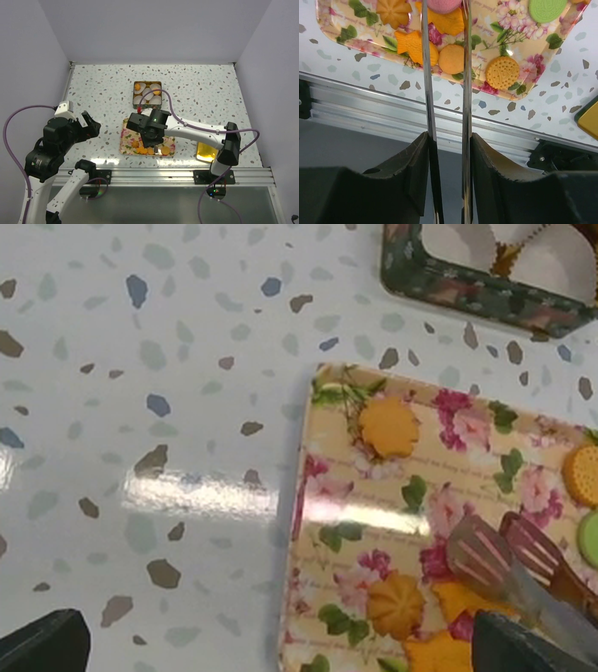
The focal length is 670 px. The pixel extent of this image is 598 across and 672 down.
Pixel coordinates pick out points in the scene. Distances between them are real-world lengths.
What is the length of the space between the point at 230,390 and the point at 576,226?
1.009 feet

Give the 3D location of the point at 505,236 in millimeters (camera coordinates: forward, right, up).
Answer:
(501, 152, 154)

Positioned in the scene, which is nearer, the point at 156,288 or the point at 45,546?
the point at 45,546

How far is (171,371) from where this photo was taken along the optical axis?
42.0 centimetres

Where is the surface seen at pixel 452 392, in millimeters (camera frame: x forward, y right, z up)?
(469, 107, 38)

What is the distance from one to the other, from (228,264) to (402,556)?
0.224 m

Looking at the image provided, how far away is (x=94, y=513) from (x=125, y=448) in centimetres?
4.3

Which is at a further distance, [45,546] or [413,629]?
[413,629]

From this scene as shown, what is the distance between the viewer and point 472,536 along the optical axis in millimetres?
446

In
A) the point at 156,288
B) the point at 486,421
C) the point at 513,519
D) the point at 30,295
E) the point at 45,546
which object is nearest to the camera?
the point at 45,546

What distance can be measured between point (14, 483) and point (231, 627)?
150 millimetres

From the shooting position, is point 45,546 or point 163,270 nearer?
point 45,546

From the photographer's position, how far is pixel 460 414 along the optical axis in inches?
19.02

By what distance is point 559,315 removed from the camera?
494 millimetres

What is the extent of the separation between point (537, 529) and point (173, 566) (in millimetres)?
241

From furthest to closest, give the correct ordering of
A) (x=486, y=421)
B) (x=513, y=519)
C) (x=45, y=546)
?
(x=486, y=421)
(x=513, y=519)
(x=45, y=546)

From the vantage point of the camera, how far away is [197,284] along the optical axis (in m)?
0.439

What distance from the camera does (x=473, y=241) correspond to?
19.28 inches

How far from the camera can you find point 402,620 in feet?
1.388

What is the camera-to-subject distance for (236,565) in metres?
0.407

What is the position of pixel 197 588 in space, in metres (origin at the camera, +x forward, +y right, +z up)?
(0.396, -0.061, -0.085)

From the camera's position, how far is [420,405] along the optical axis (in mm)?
474

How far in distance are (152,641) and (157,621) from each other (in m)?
0.012
